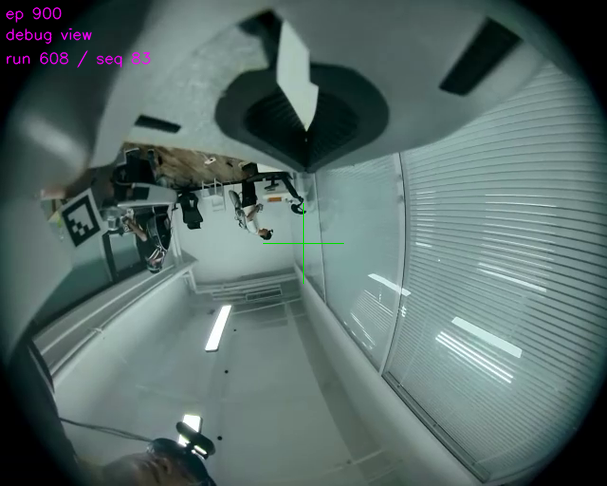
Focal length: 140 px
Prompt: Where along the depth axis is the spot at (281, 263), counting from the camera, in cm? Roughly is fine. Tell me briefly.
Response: 393 cm from the camera.

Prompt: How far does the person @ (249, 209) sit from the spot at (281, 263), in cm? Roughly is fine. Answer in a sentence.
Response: I'd say 193 cm.

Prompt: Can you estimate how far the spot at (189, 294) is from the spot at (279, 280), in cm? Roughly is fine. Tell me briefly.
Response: ~261 cm

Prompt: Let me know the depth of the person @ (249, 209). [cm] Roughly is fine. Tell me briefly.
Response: Roughly 244 cm from the viewpoint.

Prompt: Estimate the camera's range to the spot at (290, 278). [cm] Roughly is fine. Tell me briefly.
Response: Roughly 363 cm from the viewpoint.

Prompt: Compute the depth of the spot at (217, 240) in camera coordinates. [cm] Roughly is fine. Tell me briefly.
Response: 346 cm, roughly.

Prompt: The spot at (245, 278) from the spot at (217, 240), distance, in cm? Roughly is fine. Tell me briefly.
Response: roughly 130 cm

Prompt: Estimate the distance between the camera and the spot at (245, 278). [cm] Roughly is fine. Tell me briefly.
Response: 379 cm, roughly.

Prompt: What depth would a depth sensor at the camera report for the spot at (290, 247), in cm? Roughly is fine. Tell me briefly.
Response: Estimated at 389 cm.

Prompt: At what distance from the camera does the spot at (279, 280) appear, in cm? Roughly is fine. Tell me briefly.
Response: About 355 cm from the camera.

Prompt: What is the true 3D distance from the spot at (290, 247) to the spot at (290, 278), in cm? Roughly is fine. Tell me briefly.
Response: approx 83 cm

